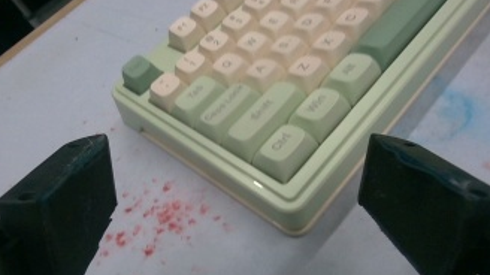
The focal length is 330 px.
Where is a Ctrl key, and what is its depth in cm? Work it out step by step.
Position in the image: (290, 147)
Edges: (267, 172), (303, 130)
Span in pixels = sqrt((303 - 267)^2 + (172 - 130)^2) = 55 px
True span ≈ 2.2 cm
Distance from the camera = focal length * true span / span in pixels = 330 * 2.2 / 55 = 13.2 cm
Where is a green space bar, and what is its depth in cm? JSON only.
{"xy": [387, 38], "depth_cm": 14.3}
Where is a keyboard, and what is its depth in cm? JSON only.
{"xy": [280, 75], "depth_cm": 15.6}
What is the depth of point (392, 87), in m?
0.138
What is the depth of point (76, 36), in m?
0.335
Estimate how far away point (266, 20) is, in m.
0.177
